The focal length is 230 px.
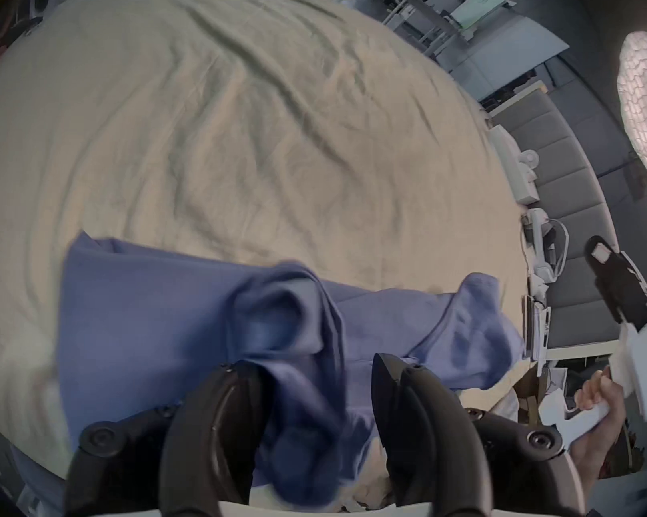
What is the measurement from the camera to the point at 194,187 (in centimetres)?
14.1

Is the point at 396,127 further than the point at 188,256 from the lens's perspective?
Yes

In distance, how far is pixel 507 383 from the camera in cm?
30.7

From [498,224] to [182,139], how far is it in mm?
570

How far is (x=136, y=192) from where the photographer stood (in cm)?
11.9

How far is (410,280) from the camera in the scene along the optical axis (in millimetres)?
221

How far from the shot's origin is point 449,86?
57.4 centimetres

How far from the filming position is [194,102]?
15.0 cm

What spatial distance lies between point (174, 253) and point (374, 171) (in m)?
0.21

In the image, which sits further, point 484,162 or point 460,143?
point 484,162

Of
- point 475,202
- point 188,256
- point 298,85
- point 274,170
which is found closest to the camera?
point 188,256

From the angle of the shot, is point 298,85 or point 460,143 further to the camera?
point 460,143

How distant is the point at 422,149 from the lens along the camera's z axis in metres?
0.30

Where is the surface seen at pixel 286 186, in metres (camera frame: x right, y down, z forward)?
(-0.030, -0.058, 0.177)

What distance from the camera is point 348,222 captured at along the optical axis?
0.20 m

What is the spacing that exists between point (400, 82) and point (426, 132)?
0.440ft

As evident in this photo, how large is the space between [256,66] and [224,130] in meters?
0.11

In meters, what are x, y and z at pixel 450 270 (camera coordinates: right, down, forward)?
(0.162, 0.016, 0.262)

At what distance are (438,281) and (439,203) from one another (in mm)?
114

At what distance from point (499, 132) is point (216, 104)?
887mm

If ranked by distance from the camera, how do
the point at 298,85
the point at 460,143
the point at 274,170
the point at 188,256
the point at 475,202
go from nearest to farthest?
1. the point at 188,256
2. the point at 274,170
3. the point at 298,85
4. the point at 475,202
5. the point at 460,143

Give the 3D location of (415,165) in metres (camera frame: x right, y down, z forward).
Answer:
(0.126, -0.128, 0.279)

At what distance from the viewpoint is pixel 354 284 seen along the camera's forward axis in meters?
0.19
